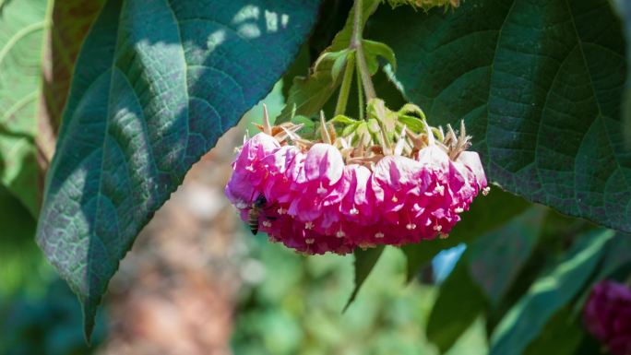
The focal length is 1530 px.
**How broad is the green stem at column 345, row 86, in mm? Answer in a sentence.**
Edge to edge, the green stem at column 345, row 86 spans 3 mm.

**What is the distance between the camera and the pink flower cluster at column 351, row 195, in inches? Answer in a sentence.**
The distance between the lens and the pink flower cluster at column 351, row 195 is 20.1 in.

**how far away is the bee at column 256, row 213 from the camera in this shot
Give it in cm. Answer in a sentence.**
Looking through the camera, the bee at column 256, row 213 is about 53.0 cm away.

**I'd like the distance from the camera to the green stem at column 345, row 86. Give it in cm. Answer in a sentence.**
The estimated depth of the green stem at column 345, row 86 from the camera is 54.3 cm.

